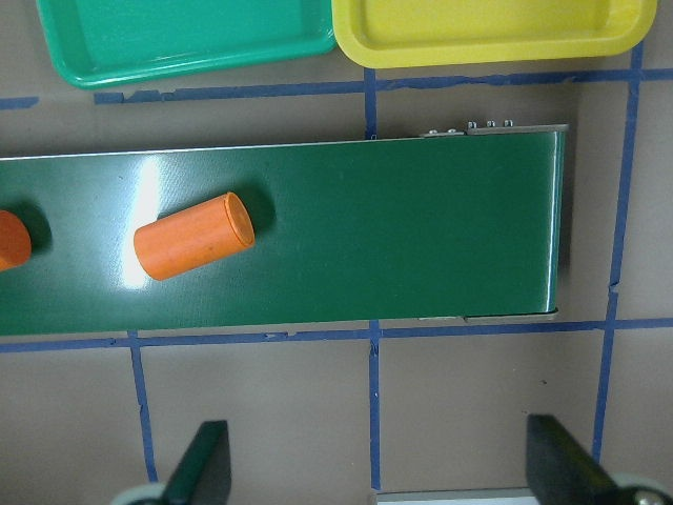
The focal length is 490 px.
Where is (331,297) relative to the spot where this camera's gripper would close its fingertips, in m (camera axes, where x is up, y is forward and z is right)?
(0.020, 0.255, -0.018)

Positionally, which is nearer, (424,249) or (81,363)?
(424,249)

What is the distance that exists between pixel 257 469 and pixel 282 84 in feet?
1.33

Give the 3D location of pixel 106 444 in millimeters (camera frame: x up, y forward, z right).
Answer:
(-210, 535, -254)

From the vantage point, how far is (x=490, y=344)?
502 millimetres

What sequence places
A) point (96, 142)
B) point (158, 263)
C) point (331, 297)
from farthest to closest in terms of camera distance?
point (96, 142), point (331, 297), point (158, 263)

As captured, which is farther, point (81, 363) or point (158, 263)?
point (81, 363)

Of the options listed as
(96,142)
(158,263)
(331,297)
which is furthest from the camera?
(96,142)

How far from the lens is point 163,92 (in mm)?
440

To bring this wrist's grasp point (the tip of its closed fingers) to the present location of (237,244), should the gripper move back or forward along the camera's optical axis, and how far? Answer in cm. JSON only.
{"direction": "forward", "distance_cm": 21.8}

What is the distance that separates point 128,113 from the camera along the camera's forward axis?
44.5 cm

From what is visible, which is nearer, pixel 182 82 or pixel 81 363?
pixel 182 82

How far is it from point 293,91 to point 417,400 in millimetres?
336

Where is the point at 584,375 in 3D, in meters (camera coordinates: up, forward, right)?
(-0.128, 0.511, 0.257)

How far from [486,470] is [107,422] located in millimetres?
418

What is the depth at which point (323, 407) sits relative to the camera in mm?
521

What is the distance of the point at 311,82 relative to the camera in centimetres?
43.7

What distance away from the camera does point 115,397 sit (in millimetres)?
519

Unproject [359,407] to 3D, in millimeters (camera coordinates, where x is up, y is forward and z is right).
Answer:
(-165, 521, 22)

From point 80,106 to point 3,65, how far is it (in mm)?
75

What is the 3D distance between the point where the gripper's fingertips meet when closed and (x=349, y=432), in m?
0.39

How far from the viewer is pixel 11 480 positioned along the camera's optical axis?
54.8 centimetres

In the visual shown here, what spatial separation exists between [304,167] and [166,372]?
27.5cm

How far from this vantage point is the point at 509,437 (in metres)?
0.53

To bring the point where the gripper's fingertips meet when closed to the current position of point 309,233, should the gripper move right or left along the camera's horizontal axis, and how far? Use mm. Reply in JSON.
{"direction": "left", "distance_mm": 36}

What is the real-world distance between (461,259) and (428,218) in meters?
0.04

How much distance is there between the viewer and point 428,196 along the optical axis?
393 millimetres
